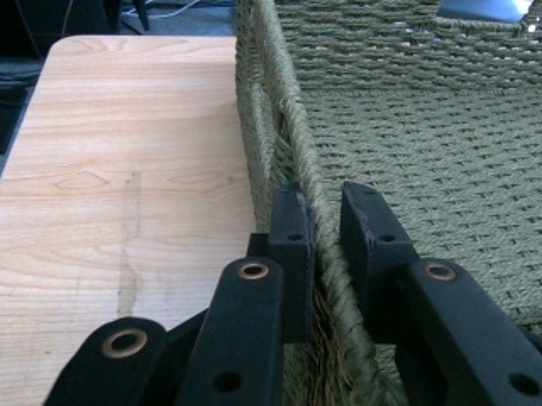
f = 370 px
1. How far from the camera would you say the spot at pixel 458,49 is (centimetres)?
Around 29.8 cm
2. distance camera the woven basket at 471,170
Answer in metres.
Around 0.261 m
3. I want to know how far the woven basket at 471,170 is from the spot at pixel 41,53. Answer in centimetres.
Around 138.7 cm
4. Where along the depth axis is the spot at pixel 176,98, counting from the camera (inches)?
Around 11.9 in
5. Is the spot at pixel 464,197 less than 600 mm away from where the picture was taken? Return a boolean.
True
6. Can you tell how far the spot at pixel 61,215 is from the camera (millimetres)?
Around 224 mm
